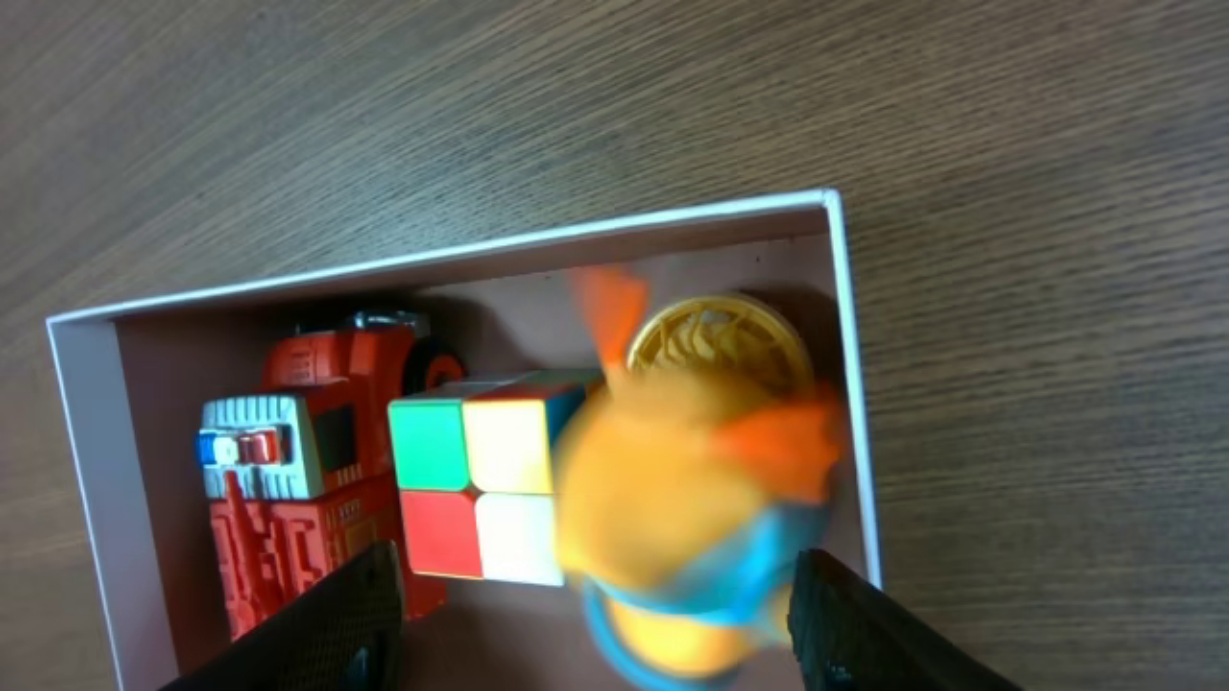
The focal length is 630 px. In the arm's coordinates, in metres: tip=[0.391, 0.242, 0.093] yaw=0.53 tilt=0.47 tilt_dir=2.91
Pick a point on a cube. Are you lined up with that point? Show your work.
Cube: at (513, 515)
Where the gripper would land: (673, 487)
Offset right in the image ≈ -0.045 m
Offset up in the image ≈ -0.017 m
Image right, in the arm's axes = (cos(yaw), sin(yaw)) = (cos(0.53), sin(0.53)) = (0.863, 0.506)
Image up, in the arm's axes = (-sin(yaw), cos(yaw)) = (-0.506, 0.863)
Move = offset right * image right + offset up * image up = -0.045 * (0.863, 0.506) + (-0.017) * (-0.506, 0.863) = (-0.030, -0.037) m
Target = tip + move = (0.391, 0.242) + (-0.030, -0.037) = (0.361, 0.205) m
Length of the move = sqrt((-0.030)^2 + (-0.037)^2) = 0.048 m
Lined up (within 0.02 m)? 0.048 >= 0.02, so no
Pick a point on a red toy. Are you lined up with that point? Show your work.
Red toy: at (292, 442)
Where the gripper would land: (673, 487)
Offset right in the image ≈ -0.100 m
Offset up in the image ≈ 0.001 m
Image right, in the arm's axes = (cos(yaw), sin(yaw)) = (cos(0.53), sin(0.53)) = (0.863, 0.506)
Image up, in the arm's axes = (-sin(yaw), cos(yaw)) = (-0.506, 0.863)
Move = offset right * image right + offset up * image up = -0.100 * (0.863, 0.506) + 0.001 * (-0.506, 0.863) = (-0.087, -0.050) m
Target = tip + move = (0.391, 0.242) + (-0.087, -0.050) = (0.304, 0.192) m
Length of the move = sqrt((-0.087)^2 + (-0.050)^2) = 0.100 m
Lined up (within 0.02 m)? 0.100 >= 0.02, so no
